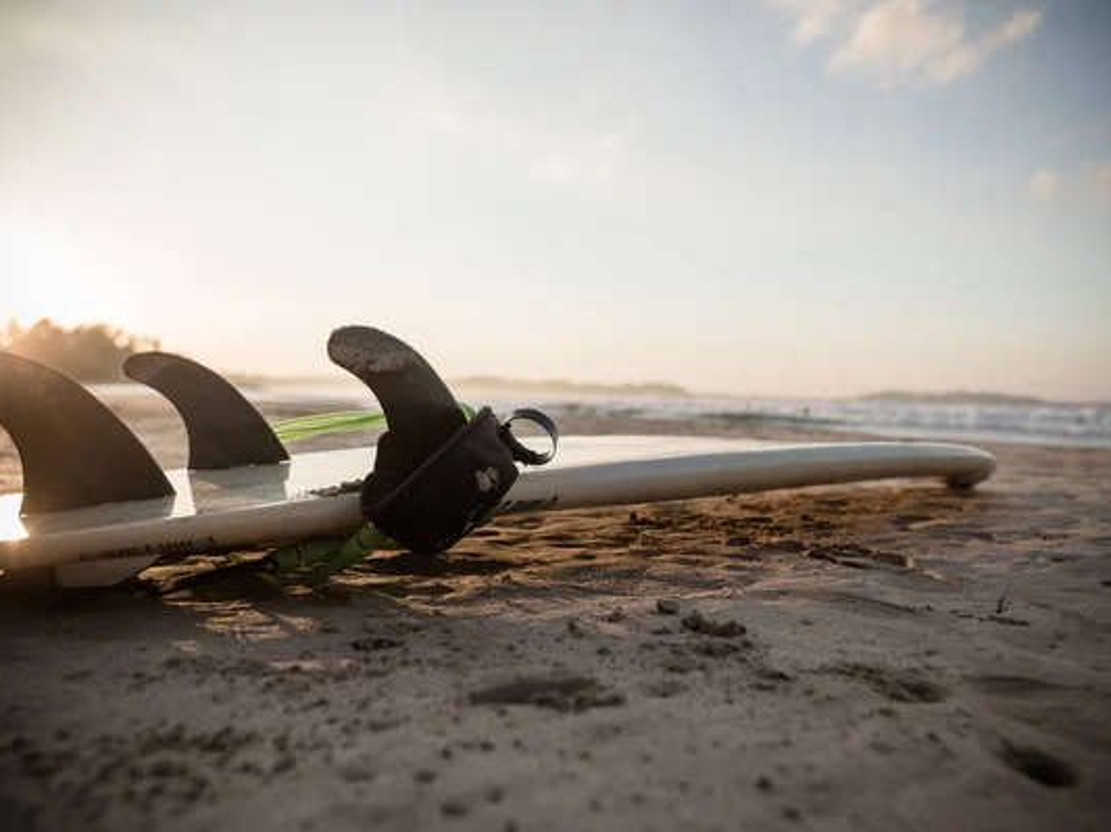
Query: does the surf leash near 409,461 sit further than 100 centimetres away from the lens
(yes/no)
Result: no
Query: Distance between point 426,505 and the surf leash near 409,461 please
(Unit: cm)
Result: 3.5
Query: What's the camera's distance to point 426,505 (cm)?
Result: 51.5
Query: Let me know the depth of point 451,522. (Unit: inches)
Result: 20.6
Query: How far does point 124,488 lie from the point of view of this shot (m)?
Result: 0.612
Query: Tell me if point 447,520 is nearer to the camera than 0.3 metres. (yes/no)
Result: no
